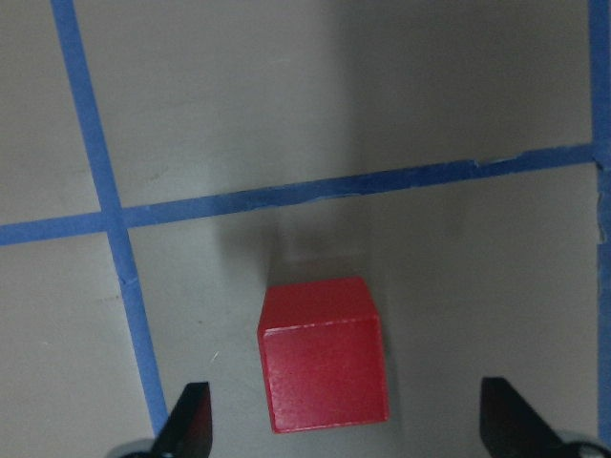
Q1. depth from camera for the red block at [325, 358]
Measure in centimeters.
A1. Approx. 17.8 cm

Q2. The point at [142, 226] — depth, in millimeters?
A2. Approx. 212 mm

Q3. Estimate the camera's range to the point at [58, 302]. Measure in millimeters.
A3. Approx. 219 mm

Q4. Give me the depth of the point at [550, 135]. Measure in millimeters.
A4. Approx. 206 mm

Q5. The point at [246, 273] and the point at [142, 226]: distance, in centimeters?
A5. Approx. 5.4 cm

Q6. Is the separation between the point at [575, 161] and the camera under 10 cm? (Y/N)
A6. N

